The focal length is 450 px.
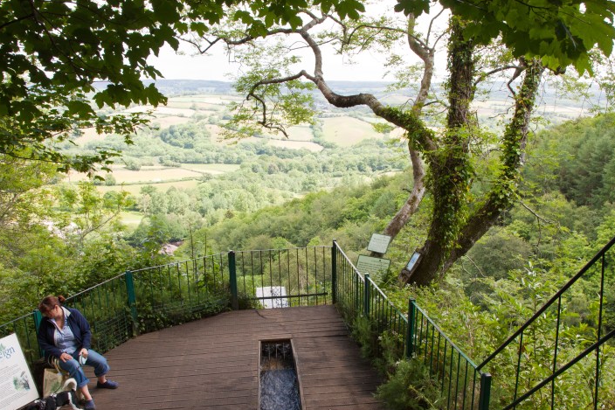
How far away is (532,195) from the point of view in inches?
432

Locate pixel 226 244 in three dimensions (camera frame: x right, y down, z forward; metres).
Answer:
(-7.00, 3.45, 38.90)

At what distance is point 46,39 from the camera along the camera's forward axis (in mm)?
3261

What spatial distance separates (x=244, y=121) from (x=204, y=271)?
7060mm

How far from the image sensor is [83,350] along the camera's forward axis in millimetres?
5731

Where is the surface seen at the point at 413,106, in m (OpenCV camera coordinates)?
(2.60, -2.41, 10.94)

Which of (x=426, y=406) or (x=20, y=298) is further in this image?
(x=20, y=298)

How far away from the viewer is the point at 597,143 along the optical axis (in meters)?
38.7

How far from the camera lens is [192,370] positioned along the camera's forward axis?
6553mm

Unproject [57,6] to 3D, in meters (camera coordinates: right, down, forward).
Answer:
(-1.70, -1.35, 3.15)

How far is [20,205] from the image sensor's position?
11.2m

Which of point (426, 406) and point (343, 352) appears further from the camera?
point (343, 352)

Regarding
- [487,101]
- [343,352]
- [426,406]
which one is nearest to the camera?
[426,406]

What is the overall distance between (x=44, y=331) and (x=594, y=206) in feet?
137

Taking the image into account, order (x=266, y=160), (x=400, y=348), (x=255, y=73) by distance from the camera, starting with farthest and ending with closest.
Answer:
(x=266, y=160), (x=255, y=73), (x=400, y=348)

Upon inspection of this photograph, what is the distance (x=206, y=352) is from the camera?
7.10 m

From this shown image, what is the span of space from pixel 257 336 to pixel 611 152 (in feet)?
136

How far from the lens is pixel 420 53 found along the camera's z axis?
1305 centimetres

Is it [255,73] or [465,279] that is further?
[465,279]

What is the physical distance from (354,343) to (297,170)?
53.6m

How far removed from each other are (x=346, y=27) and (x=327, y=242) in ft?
82.7

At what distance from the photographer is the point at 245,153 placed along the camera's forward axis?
72.0m

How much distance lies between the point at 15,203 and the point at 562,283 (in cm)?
1174
